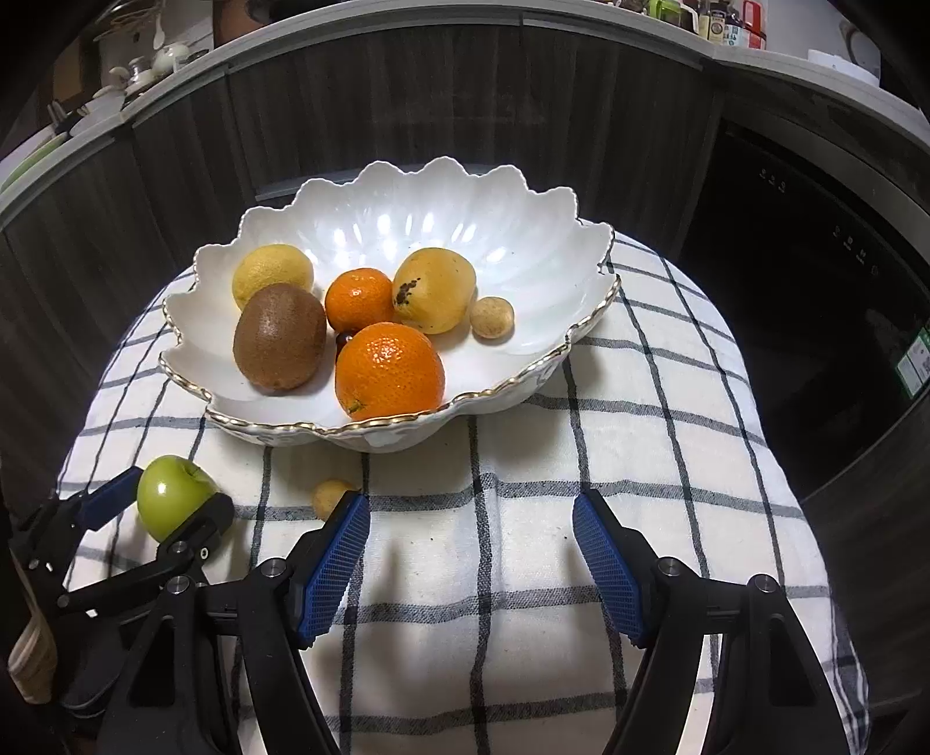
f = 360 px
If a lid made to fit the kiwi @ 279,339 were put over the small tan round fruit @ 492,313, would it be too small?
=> No
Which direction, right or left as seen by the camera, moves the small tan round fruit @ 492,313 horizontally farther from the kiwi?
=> Right
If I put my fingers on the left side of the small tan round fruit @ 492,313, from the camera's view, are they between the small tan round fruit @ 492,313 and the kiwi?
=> Yes
